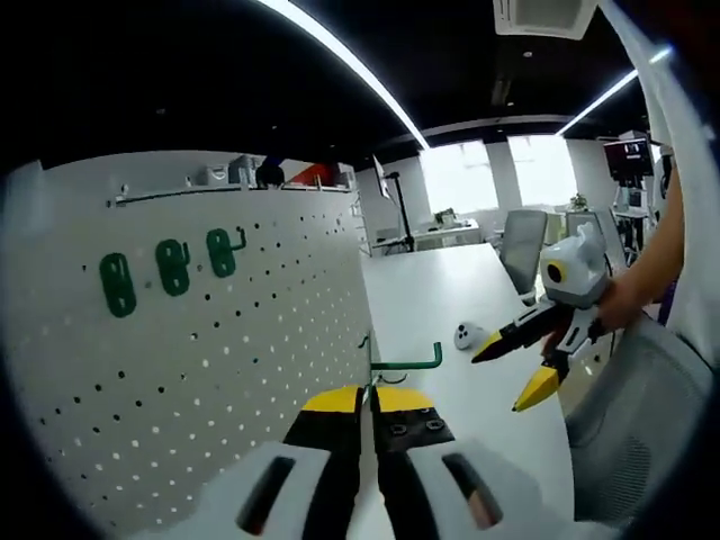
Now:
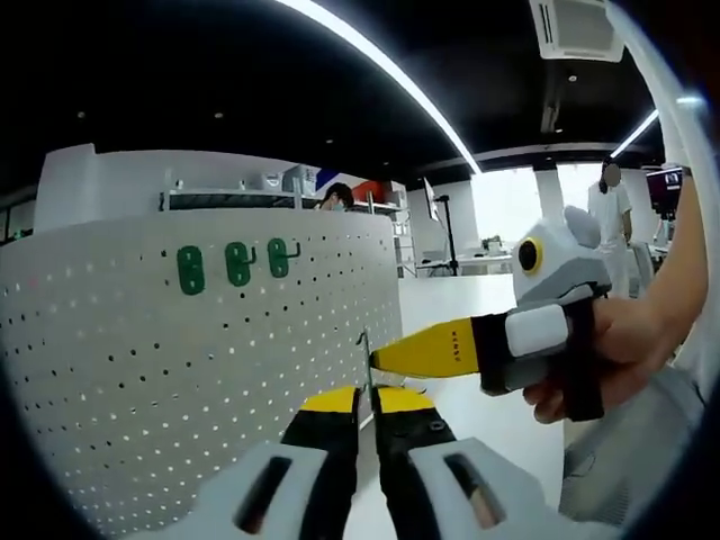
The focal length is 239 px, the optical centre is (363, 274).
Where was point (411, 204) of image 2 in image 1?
[360, 184]
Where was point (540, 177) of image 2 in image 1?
[491, 149]
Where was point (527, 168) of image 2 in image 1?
[476, 141]
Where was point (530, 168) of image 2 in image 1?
[480, 141]
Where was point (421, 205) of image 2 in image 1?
[371, 184]
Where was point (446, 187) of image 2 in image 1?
[394, 164]
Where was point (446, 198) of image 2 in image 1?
[396, 175]
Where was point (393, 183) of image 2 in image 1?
[340, 165]
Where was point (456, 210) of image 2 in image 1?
[406, 187]
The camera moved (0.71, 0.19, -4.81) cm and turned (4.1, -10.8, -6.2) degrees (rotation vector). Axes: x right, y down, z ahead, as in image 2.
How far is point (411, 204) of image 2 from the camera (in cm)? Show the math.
Match in image 1: (360, 184)
Lens distortion: small
With the camera's turn undone = (360, 184) rotated by (-4.1, 10.8, 6.2) degrees = (414, 204)
Shift in x = 414 - 411 = 3 px, too small to triangulate
Depth ≈ 553.1 cm
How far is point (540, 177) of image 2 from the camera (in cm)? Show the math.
Match in image 1: (491, 149)
Lens distortion: too large to triangulate
Depth ≈ 405.9 cm
